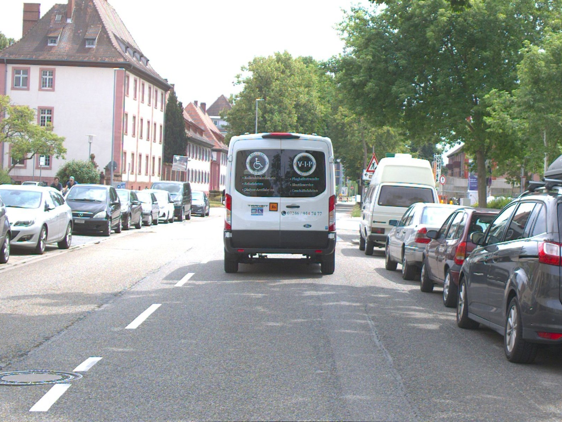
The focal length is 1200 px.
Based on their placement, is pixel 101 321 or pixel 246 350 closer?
pixel 246 350

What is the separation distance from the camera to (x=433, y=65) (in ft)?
147

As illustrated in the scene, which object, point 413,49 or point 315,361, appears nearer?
point 315,361

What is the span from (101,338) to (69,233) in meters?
16.4

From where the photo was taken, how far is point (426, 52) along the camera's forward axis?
43.0 meters

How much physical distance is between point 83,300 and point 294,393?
7953mm

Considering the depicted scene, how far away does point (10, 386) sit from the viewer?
9079 mm

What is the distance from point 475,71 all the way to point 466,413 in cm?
3522

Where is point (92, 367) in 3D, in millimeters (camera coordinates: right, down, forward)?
(-1599, 1316, 10215)

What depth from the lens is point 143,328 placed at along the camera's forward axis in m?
13.1

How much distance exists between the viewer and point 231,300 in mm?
16648

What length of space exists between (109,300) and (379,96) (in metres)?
28.0

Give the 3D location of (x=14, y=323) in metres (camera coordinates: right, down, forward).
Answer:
(-2.97, 1.25, 13.50)

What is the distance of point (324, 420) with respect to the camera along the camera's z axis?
7.99 metres

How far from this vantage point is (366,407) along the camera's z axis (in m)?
8.50

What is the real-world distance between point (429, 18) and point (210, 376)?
1369 inches

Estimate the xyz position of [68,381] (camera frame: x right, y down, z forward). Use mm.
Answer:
(-1648, 1315, 9366)

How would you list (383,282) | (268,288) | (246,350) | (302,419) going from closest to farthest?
1. (302,419)
2. (246,350)
3. (268,288)
4. (383,282)

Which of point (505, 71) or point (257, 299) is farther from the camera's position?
point (505, 71)

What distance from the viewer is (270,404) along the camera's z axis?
28.3ft

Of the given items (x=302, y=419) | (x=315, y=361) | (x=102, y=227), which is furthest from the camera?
(x=102, y=227)

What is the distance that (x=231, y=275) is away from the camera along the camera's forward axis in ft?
69.3

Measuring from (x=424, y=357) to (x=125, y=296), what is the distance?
6.75 m
